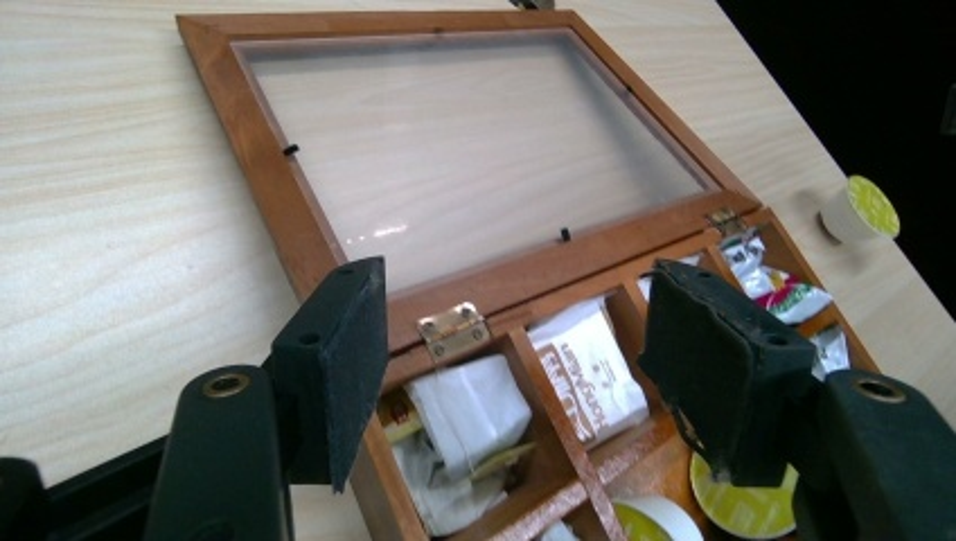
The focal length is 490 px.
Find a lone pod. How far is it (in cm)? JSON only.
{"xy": [860, 210], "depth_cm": 36.7}
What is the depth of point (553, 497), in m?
0.16
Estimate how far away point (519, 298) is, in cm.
19.1
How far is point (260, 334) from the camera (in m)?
0.20
